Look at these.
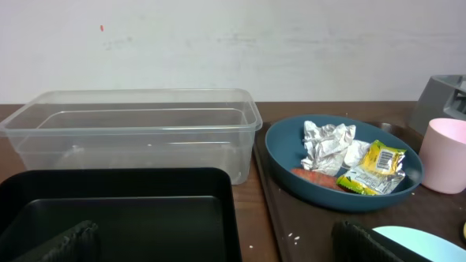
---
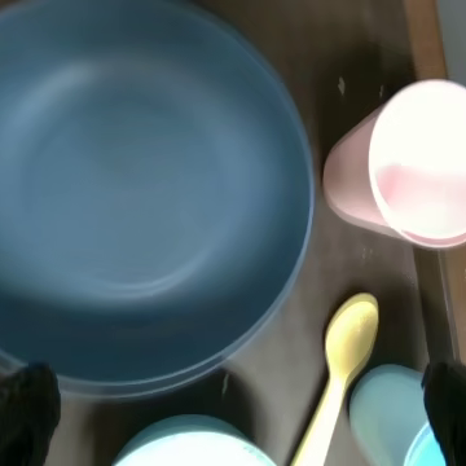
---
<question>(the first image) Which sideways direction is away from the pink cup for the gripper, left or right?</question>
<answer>Left.</answer>
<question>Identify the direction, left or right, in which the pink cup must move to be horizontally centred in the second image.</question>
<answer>Left.</answer>
